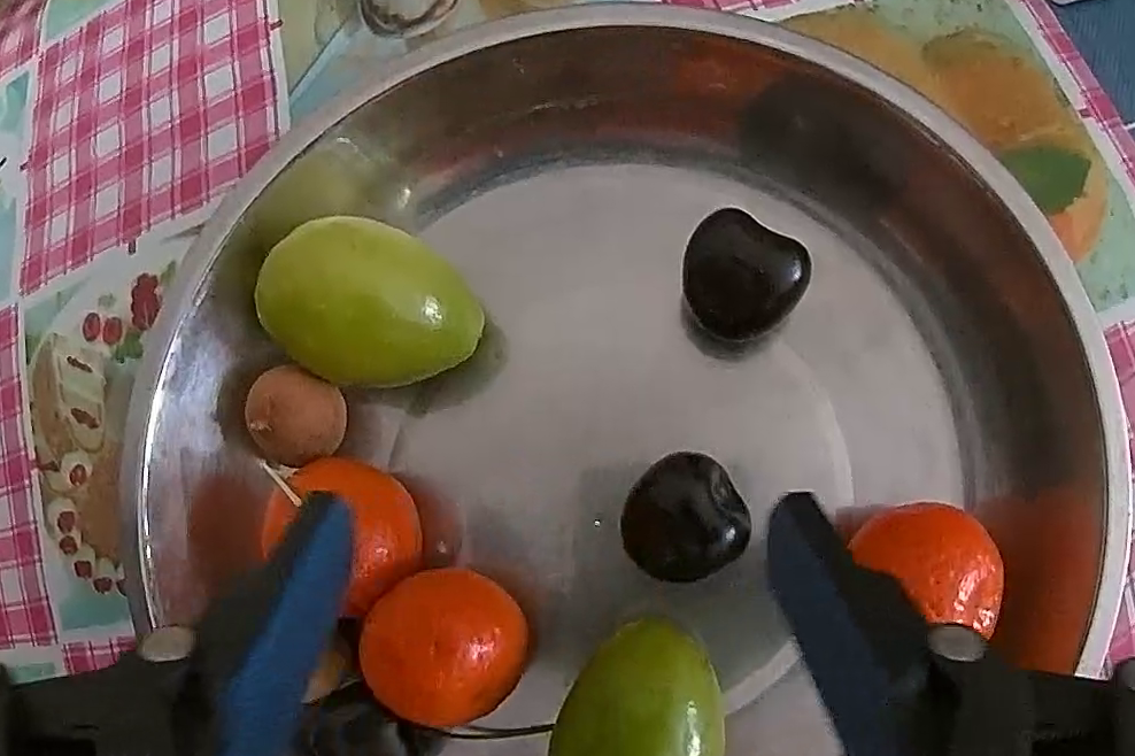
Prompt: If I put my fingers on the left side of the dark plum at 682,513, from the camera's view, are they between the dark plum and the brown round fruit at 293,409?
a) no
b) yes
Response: b

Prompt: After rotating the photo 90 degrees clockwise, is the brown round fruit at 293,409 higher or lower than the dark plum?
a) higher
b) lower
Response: a

